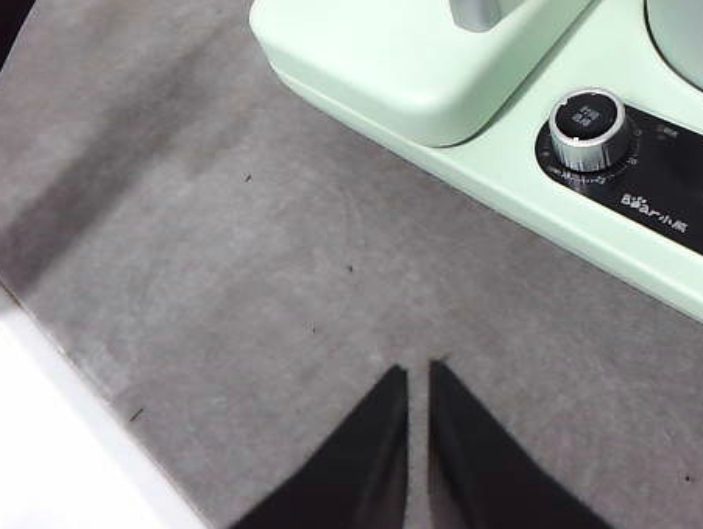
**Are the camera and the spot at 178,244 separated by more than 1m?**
No.

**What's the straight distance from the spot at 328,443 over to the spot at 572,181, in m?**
~0.243m.

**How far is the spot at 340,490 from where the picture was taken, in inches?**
~3.3in.

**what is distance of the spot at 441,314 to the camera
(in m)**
~0.368m.

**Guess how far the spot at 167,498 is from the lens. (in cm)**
~38.2cm.

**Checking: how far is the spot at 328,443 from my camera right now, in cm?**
~9.5cm.

